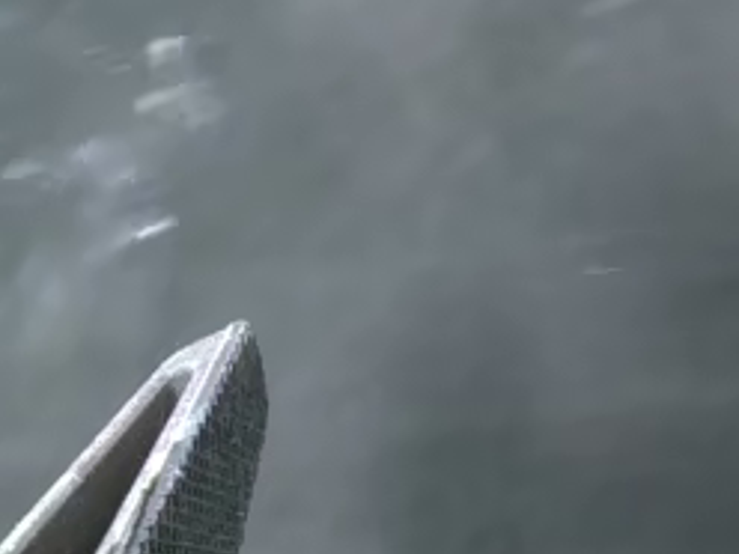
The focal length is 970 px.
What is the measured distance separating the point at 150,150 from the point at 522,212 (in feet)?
0.297

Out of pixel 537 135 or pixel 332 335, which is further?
pixel 537 135

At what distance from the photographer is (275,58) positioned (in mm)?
257

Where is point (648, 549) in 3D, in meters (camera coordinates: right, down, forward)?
(0.056, 0.054, 0.183)

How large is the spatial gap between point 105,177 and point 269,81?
46 millimetres

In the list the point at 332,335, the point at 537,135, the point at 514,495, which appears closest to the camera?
the point at 514,495

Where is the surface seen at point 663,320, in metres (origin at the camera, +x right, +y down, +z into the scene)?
(0.065, 0.009, 0.205)

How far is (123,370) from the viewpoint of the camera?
8.50 inches

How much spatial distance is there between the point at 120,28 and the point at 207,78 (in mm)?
28

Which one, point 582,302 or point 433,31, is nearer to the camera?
point 582,302

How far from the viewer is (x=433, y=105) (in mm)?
244

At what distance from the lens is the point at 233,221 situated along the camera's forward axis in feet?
0.765

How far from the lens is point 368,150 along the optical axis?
23.9cm

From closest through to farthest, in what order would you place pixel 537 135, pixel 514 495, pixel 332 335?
pixel 514 495, pixel 332 335, pixel 537 135

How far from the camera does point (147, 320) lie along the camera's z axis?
222mm

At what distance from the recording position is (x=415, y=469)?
0.198 meters

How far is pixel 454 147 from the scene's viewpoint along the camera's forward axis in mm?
237

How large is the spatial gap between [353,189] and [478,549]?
0.091 metres

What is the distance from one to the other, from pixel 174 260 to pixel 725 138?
0.438 feet

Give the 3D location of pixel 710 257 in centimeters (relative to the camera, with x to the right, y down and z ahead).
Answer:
(7.8, -0.5, 21.2)

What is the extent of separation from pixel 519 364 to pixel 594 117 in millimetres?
71

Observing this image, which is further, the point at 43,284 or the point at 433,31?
the point at 433,31

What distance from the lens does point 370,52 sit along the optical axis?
25.5 cm
